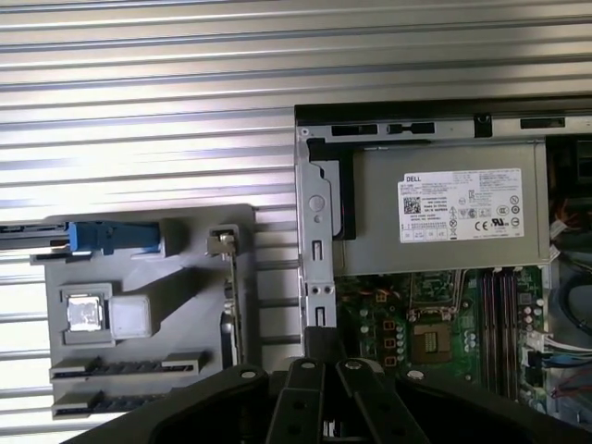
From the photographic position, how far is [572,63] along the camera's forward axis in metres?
0.371

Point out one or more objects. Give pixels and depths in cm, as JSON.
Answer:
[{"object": "ram", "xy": [129, 363], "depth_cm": 36.9}]

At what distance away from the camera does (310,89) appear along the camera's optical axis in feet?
1.232

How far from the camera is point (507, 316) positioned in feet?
1.193

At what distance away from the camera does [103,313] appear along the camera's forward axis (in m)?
0.363

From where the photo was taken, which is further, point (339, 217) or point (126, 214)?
point (126, 214)

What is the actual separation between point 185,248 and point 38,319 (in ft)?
0.571

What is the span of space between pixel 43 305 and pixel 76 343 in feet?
0.188

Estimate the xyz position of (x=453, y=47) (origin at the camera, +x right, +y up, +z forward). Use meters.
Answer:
(0.162, 0.183, 0.372)

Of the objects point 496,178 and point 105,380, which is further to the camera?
point 105,380

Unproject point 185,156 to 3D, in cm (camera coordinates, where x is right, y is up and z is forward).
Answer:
(-11.5, 7.1, 37.7)

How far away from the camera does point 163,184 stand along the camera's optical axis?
37.8 cm

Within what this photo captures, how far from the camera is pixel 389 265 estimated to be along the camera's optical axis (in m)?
0.224

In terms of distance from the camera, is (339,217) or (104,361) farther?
(104,361)

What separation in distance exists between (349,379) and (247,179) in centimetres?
29.5

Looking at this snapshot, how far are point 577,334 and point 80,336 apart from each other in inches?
20.15

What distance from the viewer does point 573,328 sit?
1.239ft

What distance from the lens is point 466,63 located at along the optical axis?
0.373 meters
